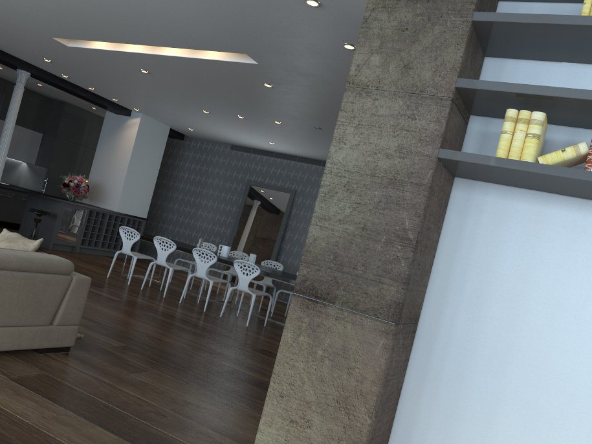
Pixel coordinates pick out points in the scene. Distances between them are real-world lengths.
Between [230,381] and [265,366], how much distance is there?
90 cm

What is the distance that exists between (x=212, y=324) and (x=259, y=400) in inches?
110

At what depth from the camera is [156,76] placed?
313 inches

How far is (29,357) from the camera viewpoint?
3.94 m

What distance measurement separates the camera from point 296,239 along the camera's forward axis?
38.5ft

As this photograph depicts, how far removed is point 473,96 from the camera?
8.42 feet

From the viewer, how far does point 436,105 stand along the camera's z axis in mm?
2520

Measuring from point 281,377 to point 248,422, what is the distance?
132 cm

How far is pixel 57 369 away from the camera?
3.85 metres

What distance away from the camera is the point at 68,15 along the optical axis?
6162 millimetres

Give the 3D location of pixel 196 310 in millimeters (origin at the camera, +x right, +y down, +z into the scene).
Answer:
(-1362, 1207, 7807)

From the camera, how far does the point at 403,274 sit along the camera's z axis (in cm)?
247

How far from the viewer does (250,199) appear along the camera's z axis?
12287 mm

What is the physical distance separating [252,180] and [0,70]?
5.28 m

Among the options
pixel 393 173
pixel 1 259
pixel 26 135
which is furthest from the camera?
pixel 26 135

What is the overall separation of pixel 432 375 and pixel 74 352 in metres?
2.85

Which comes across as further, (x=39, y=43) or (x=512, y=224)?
(x=39, y=43)

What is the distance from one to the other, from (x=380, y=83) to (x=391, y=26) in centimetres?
27

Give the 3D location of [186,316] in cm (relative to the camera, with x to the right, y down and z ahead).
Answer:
(-138, 118, 715)

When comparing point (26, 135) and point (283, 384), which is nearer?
point (283, 384)

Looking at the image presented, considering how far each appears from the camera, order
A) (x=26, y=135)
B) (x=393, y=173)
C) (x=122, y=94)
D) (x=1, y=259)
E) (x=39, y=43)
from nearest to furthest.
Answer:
(x=393, y=173) → (x=1, y=259) → (x=39, y=43) → (x=122, y=94) → (x=26, y=135)

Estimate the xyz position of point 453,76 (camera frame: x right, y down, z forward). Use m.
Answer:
(0.68, -0.63, 2.50)

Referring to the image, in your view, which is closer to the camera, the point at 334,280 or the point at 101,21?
the point at 334,280
